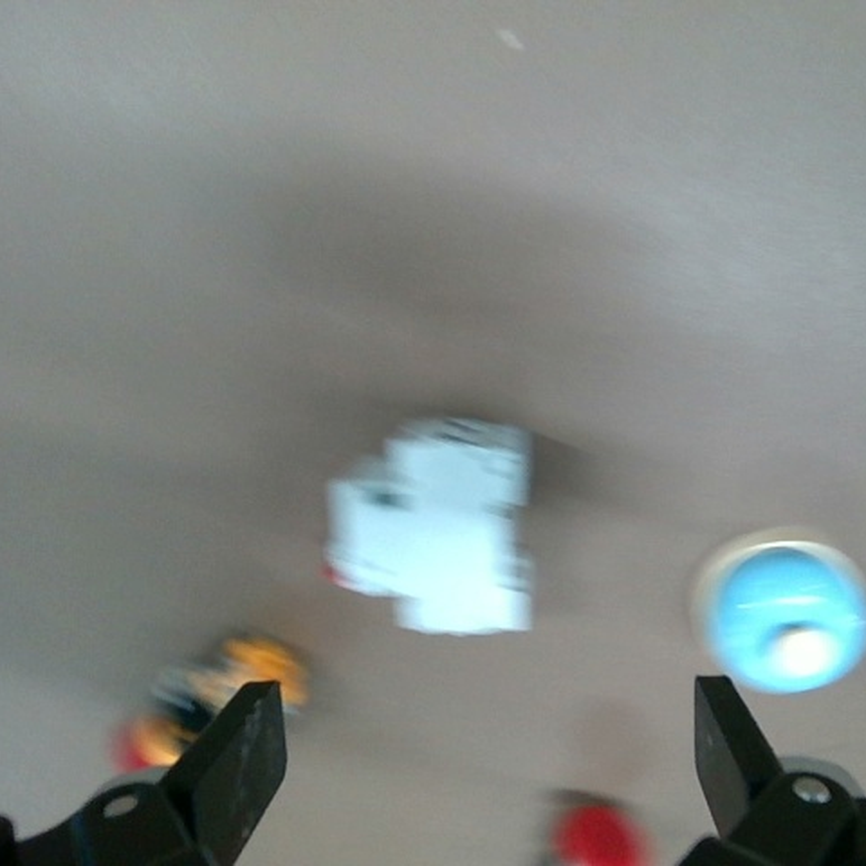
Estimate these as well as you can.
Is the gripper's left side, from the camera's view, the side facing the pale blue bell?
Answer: No.
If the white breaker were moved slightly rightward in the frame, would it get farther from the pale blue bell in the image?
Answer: No.
